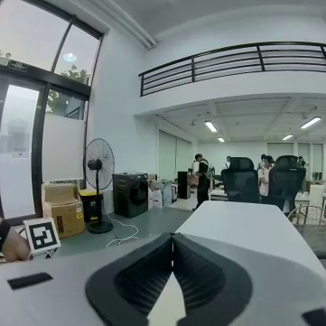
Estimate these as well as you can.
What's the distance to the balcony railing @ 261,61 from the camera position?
200.6cm.

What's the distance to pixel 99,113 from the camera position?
276.7cm.

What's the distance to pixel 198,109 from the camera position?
368.7cm.

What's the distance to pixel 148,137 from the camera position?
424.4cm.

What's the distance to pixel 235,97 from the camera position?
230.4cm.

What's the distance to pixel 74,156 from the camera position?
263.5cm.

